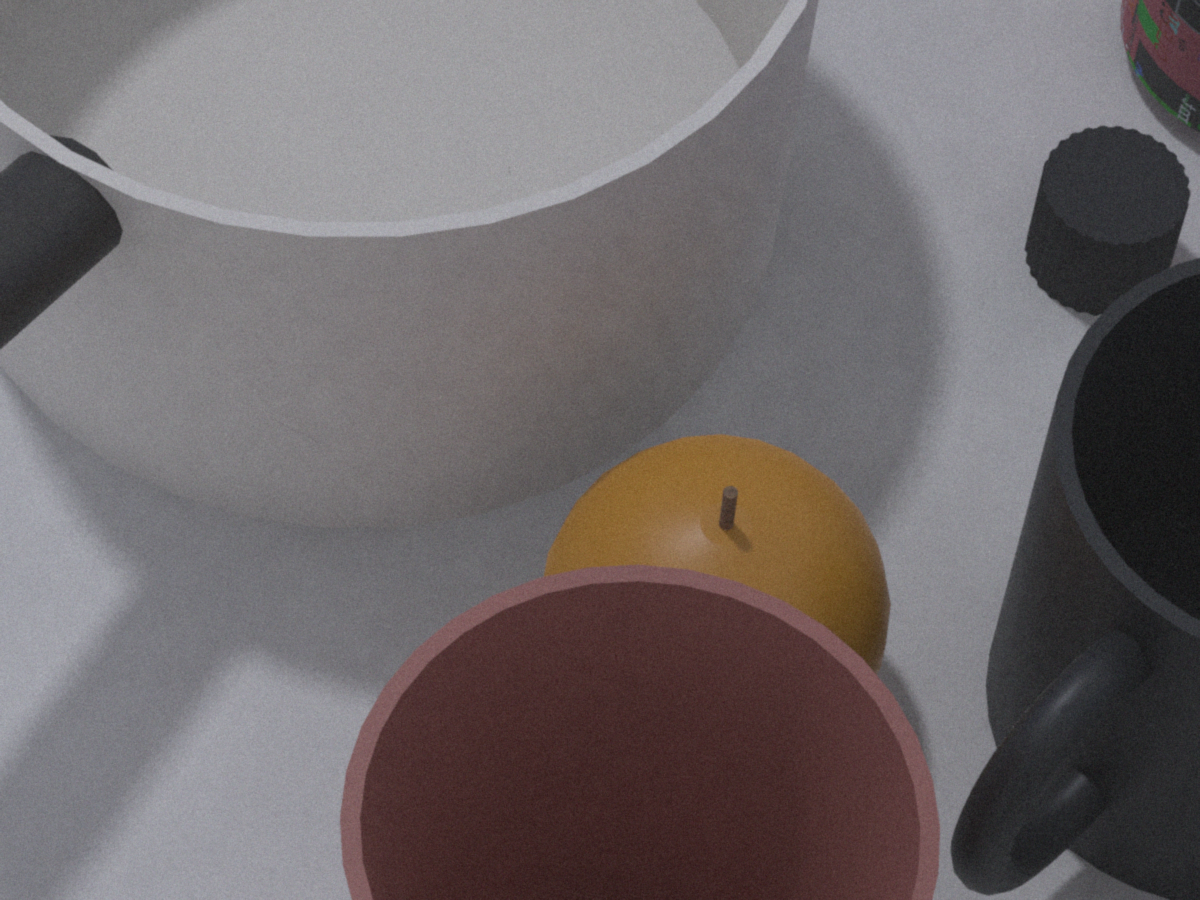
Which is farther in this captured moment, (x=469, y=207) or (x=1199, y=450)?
(x=469, y=207)

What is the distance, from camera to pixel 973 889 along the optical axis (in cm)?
61.7

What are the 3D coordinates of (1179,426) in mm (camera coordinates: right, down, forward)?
(104, -4, 666)

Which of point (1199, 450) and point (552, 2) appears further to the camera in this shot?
point (552, 2)

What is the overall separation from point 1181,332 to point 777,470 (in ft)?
0.241

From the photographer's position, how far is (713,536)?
24.60 inches

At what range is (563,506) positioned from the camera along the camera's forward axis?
0.693 metres

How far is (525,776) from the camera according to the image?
608mm

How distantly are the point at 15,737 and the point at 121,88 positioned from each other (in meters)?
0.145

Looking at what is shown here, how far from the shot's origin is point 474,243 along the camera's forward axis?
61.5 cm

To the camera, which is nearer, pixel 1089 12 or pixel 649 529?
pixel 649 529

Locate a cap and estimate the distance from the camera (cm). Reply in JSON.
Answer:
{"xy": [1105, 216], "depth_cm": 70.6}

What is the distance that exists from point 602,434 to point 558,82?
0.090 meters

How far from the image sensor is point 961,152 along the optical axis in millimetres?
743

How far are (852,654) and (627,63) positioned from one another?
0.685 ft

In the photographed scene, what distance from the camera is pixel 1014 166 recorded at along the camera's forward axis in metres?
0.742

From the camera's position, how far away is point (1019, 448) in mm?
705

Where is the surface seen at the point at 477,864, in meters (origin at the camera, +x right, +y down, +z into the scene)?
(-0.020, 0.069, 0.616)
